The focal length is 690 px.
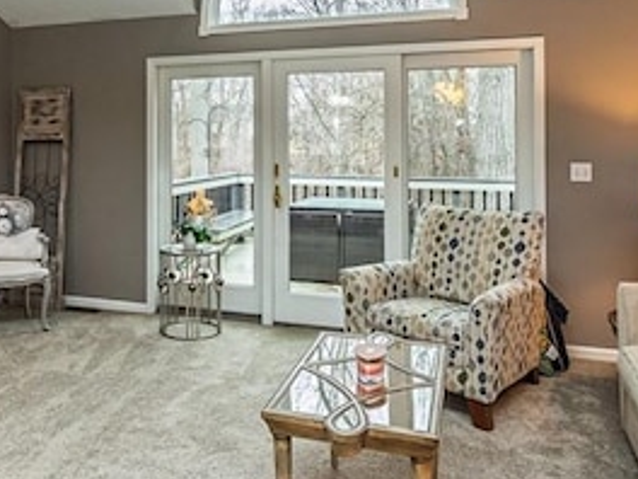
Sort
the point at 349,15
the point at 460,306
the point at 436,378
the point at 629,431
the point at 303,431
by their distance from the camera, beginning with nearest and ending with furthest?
the point at 303,431 < the point at 436,378 < the point at 629,431 < the point at 460,306 < the point at 349,15

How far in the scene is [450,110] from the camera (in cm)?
459

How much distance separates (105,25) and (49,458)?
3325mm

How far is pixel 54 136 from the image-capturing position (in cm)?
507

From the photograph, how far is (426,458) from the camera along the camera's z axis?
82.1 inches

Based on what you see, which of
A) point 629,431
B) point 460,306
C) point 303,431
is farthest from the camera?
point 460,306

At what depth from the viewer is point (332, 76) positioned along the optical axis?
471 cm

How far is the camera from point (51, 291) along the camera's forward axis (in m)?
5.15

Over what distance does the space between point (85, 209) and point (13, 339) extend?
1210 millimetres

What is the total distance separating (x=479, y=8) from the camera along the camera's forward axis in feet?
14.4

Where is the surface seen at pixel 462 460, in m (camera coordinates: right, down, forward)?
(0.55, 0.87, 3.11)

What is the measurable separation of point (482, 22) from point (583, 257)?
5.05 feet

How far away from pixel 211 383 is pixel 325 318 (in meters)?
1.34

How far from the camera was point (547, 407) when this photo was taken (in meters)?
3.74

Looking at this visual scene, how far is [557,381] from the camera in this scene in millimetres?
4137

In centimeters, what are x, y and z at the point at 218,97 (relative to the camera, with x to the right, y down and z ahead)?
(-75, -104, 495)

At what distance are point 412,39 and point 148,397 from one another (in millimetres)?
2730

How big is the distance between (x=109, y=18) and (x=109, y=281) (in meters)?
2.02

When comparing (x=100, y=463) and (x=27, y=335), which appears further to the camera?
(x=27, y=335)

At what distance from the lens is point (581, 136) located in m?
4.40

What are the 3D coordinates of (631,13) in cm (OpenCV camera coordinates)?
(179, -134, 424)

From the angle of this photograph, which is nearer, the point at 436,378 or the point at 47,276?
the point at 436,378

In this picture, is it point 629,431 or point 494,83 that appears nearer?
point 629,431
